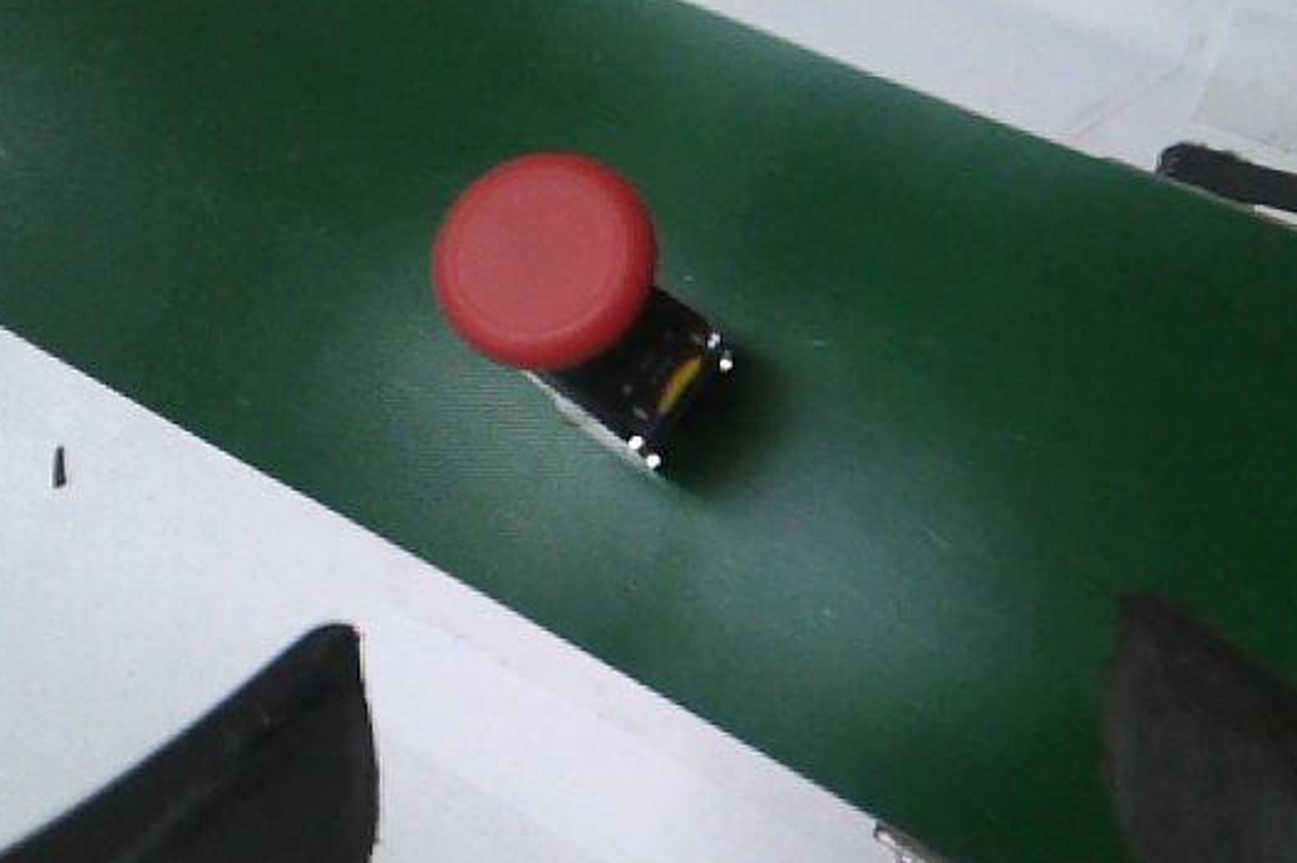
depth reading for the red dome-capped push button at <546, 252> ... 18.7 centimetres
the red dome-capped push button at <546, 252>_width ... 3.4 centimetres
